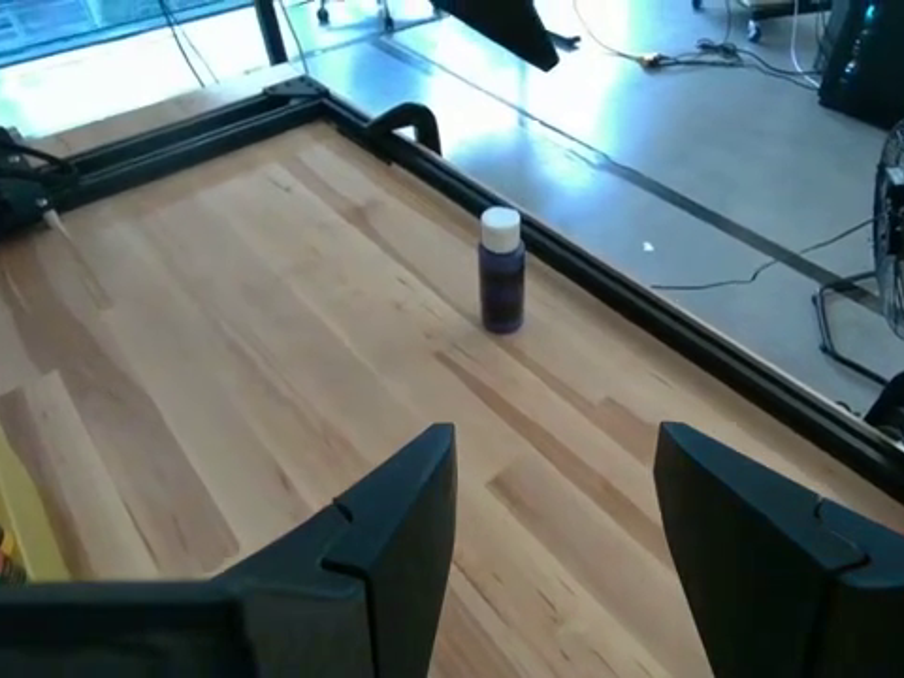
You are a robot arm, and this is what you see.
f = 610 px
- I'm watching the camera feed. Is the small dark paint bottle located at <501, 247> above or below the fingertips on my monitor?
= above
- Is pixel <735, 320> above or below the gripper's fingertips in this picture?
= above
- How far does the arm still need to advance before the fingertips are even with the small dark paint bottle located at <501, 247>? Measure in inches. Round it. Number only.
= 13
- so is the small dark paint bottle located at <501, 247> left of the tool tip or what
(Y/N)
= Y
